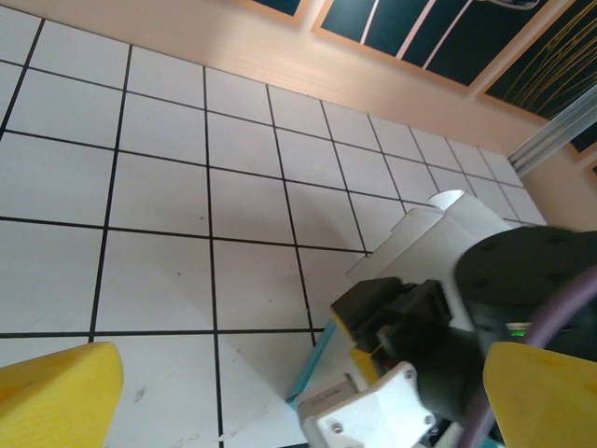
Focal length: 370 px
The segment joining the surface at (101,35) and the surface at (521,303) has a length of 563 millimetres.
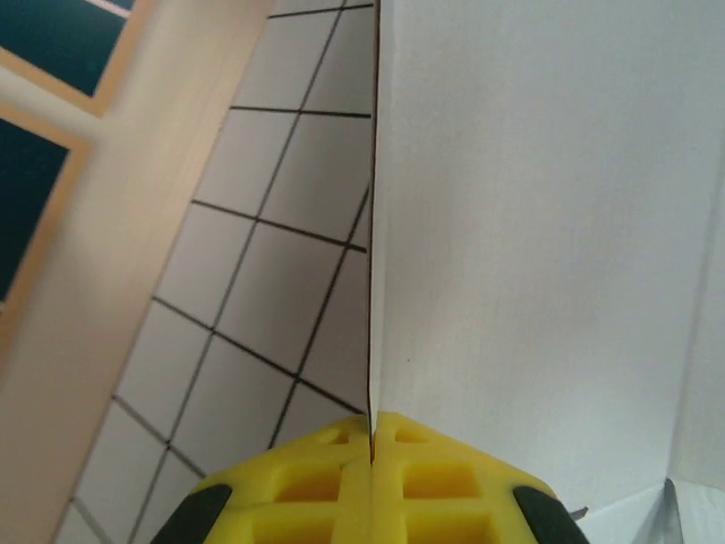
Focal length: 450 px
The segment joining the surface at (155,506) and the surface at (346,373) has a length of 205 millimetres.
